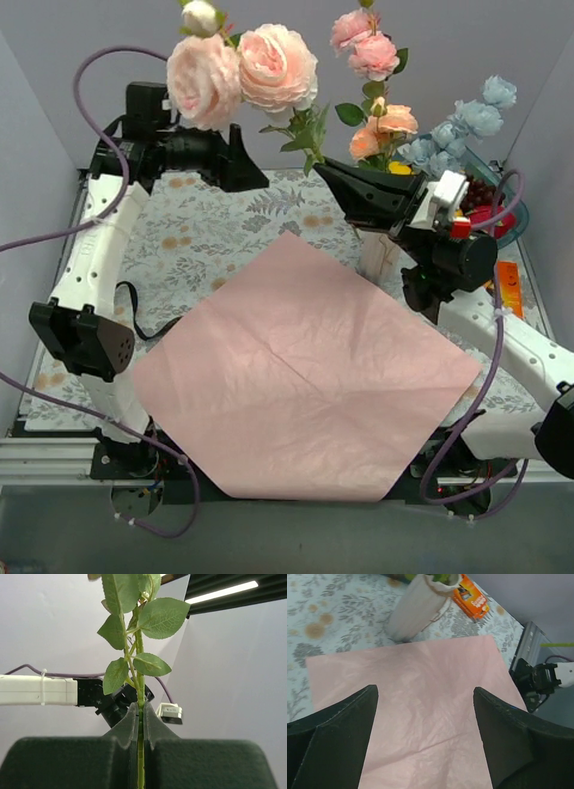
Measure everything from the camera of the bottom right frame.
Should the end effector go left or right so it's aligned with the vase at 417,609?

I'd say left.

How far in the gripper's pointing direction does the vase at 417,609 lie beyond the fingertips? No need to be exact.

I'd say 27 centimeters.

